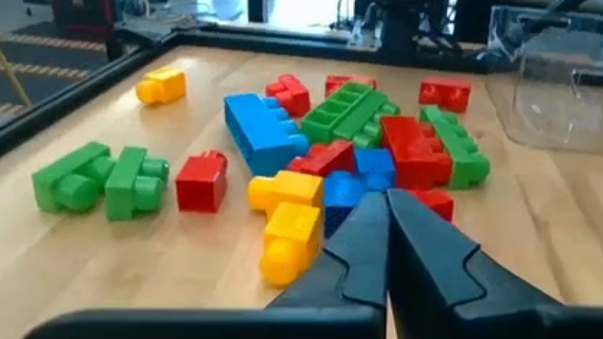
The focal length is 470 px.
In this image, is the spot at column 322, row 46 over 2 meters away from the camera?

no

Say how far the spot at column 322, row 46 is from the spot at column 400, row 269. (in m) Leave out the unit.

0.696

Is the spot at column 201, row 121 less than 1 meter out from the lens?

yes

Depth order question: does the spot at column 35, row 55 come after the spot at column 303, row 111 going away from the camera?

yes

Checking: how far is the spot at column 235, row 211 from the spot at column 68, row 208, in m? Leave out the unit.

0.135

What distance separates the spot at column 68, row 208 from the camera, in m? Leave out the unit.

0.398

